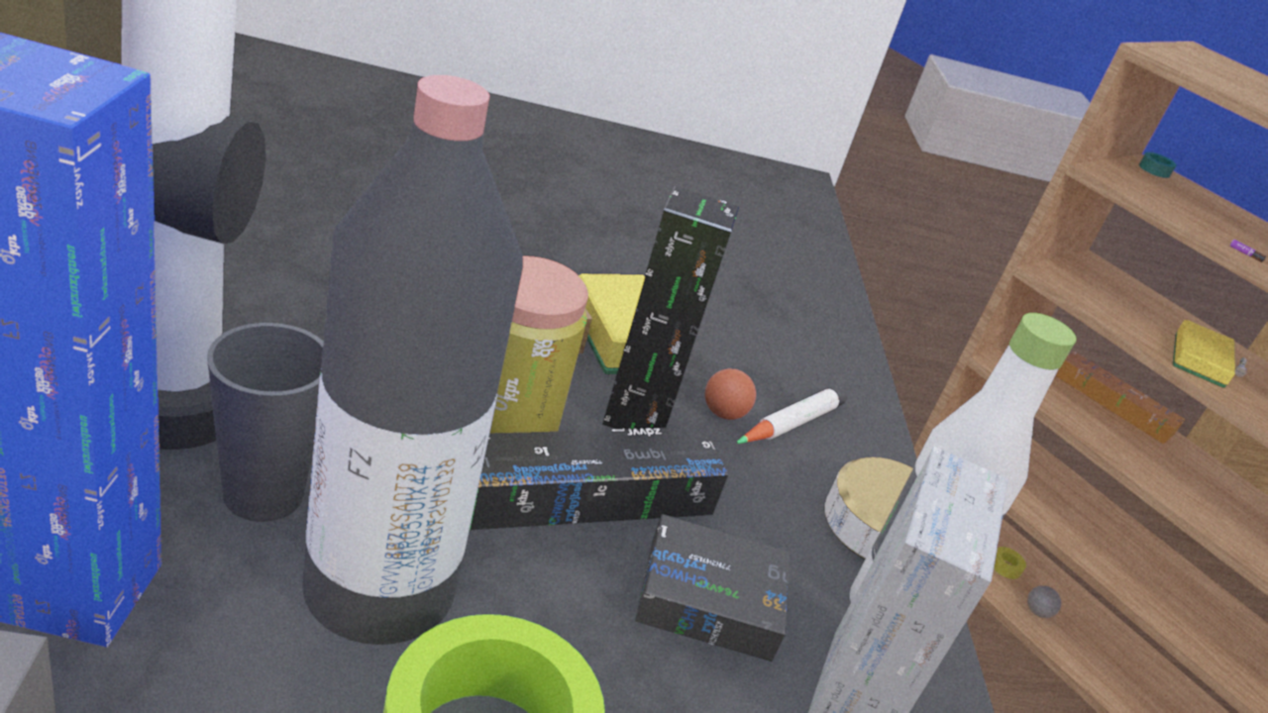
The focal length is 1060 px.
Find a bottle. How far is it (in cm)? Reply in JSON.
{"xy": [409, 375], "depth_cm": 48.2}
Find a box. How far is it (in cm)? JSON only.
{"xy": [670, 309], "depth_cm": 72.8}
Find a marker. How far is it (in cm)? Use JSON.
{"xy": [796, 414], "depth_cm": 83.8}
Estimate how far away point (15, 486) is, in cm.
48.9
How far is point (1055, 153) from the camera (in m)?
3.521
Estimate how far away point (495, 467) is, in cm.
66.9
